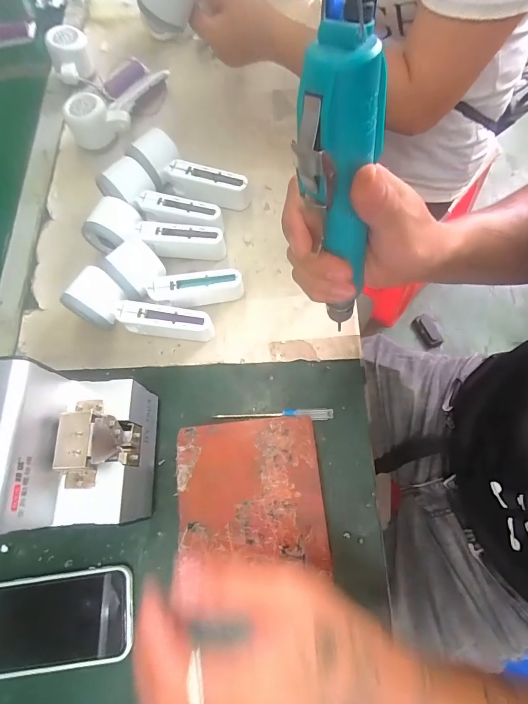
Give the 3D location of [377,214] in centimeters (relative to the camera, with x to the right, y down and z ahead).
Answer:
(6.1, -7.4, 20.0)

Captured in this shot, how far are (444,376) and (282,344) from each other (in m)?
0.27

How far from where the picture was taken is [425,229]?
24.0cm

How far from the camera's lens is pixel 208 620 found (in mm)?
208

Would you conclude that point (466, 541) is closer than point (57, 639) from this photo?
No

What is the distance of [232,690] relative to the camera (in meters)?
0.19

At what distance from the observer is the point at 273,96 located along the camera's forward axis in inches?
21.62

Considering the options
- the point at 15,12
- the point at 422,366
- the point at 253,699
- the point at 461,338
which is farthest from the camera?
the point at 461,338

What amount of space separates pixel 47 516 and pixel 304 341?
29.0 cm

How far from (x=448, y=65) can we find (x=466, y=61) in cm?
1.9

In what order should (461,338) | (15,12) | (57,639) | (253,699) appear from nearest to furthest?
(253,699) → (57,639) → (15,12) → (461,338)

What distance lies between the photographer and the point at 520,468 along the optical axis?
0.34 meters

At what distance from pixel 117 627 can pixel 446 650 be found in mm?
367

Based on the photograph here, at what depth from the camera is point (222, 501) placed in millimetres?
334

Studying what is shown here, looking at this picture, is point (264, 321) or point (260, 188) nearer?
point (264, 321)

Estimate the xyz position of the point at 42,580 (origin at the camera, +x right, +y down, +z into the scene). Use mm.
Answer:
(-209, 216, 350)

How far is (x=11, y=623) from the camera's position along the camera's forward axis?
337 millimetres

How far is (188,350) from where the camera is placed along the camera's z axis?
0.43 metres

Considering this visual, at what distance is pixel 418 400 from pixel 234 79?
1.755ft

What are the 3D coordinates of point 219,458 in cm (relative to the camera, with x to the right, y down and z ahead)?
(-4.2, 10.0, 34.8)

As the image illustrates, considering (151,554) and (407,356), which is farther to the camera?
(407,356)

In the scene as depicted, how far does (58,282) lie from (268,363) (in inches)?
11.15

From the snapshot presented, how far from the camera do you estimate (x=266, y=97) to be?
0.55 m
